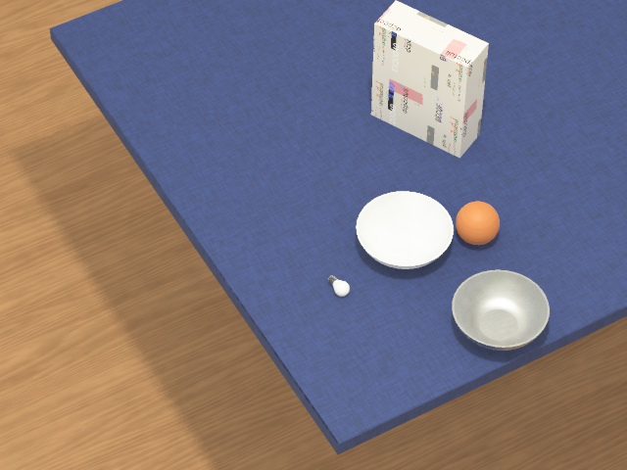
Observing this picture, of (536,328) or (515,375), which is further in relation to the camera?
(515,375)

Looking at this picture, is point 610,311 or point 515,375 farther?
point 515,375

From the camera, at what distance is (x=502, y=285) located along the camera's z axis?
3.15 meters

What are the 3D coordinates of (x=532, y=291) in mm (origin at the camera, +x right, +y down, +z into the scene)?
(324, 83, 3135)

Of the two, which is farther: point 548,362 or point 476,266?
point 548,362

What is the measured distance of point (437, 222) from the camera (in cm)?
323.3

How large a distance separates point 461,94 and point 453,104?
0.03 metres

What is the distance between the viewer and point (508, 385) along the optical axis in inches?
150.57

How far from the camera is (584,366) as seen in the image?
385.1 centimetres

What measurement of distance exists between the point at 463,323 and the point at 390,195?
251 millimetres

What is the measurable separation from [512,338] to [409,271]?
19.5cm

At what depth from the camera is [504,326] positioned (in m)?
3.13

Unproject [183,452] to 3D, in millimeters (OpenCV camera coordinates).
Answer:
(-229, 384, 3729)

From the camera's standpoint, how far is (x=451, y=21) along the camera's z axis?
3539mm

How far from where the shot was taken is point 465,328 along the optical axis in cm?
311.2

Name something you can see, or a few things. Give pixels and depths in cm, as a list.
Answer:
- bulb (339, 286): 315.4 cm
- ball (477, 222): 318.4 cm

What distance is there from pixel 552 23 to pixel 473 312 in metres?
0.63

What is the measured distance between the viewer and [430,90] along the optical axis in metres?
3.27
